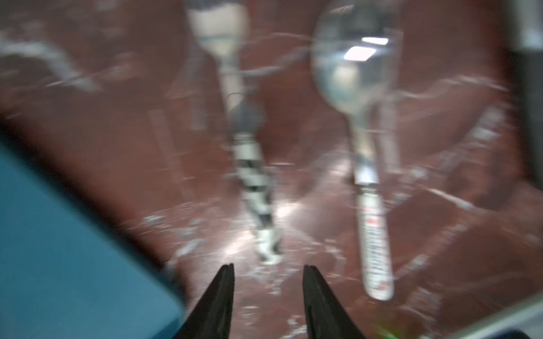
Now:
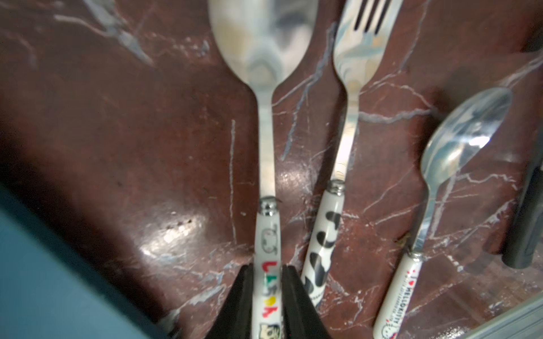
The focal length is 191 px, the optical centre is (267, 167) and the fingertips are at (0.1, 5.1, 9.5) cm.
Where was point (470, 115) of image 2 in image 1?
[336, 27]
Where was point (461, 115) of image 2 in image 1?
[327, 31]
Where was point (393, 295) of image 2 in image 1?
[363, 238]
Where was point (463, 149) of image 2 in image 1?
[357, 67]
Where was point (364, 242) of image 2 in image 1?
[307, 188]
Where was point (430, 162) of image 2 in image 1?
[328, 91]
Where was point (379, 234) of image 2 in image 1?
[321, 177]
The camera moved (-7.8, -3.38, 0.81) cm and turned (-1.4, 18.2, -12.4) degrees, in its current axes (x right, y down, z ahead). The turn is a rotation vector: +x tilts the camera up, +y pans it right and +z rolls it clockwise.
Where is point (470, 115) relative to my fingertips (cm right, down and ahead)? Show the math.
In image 1: (336, 27)
Lens distortion: small
Without the rotation = (336, 27) rotated by (1.4, -18.2, 12.4) degrees = (300, 42)
Disparity in x = 300 − 470 = -170 px
Pixels from centre = 300 − 267 = 33 px
Depth = (focal length × move right − pixels from centre × move ahead) ÷ disparity = (191 × (-7.8) − 33 × 0.81) ÷ (-170) = (-1489.8 − 26.73) ÷ (-170) = -1516.53 ÷ (-170) = 8.9 cm
Right of the camera ≈ 9.6 cm
Down from the camera ≈ -2.3 cm
Offset = (right, down, depth) − fingertips = (9.6, -2.3, 8.9) − (0.1, 5.1, 9.5) = (9.5, -7.4, -0.6) cm
Would closing now pinch that exact spot? no
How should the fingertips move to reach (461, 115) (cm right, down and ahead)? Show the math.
In image 1: (327, 31)
Lens distortion: small
Without the rotation = (327, 31) rotated by (1.4, -18.2, 12.4) degrees = (292, 42)
Disparity in x = 292 − 461 = -169 px
Pixels from centre = 292 − 267 = 25 px
Depth = (focal length × move right − pixels from centre × move ahead) ÷ disparity = (191 × (-7.8) − 25 × 0.81) ÷ (-169) = (-1489.8 − 20.25) ÷ (-169) = -1510.05 ÷ (-169) = 8.9 cm
Right of the camera ≈ 9.2 cm
Down from the camera ≈ -2.3 cm
Offset = (right, down, depth) − fingertips = (9.2, -2.3, 8.9) − (0.1, 5.1, 9.5) = (9.1, -7.4, -0.6) cm
Would closing now pinch that exact spot? no
